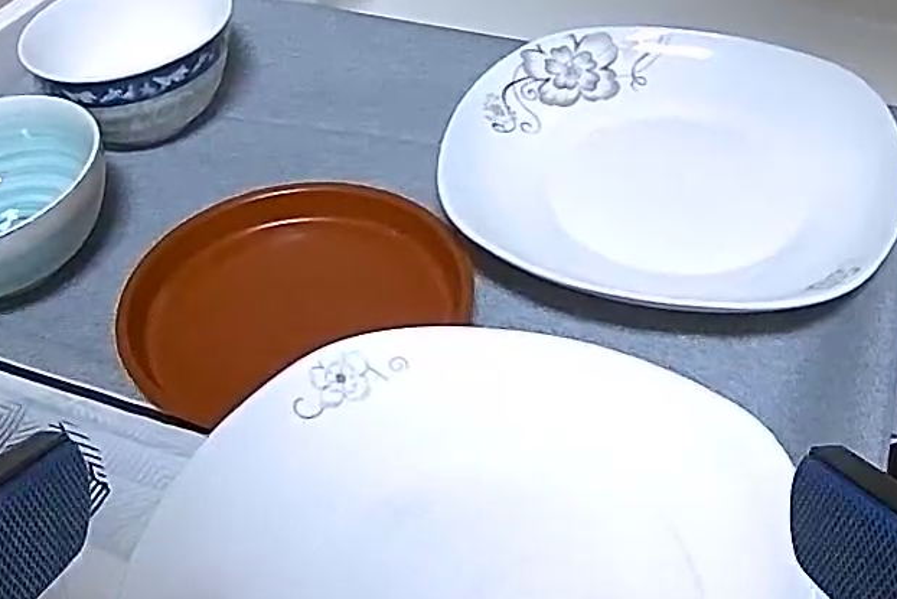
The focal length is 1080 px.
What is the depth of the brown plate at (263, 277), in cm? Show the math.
Physical span: about 15.3 cm
Edge pixels: (119, 354), (441, 221)
Span in the image = sqrt((441 - 119)^2 + (354 - 221)^2) = 348 px
Distance = focal length * physical span / span in the image = 1080 * 15.3 / 348 = 47.5 cm
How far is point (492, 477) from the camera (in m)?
0.371
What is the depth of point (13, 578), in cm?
10.8
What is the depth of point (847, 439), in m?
0.365
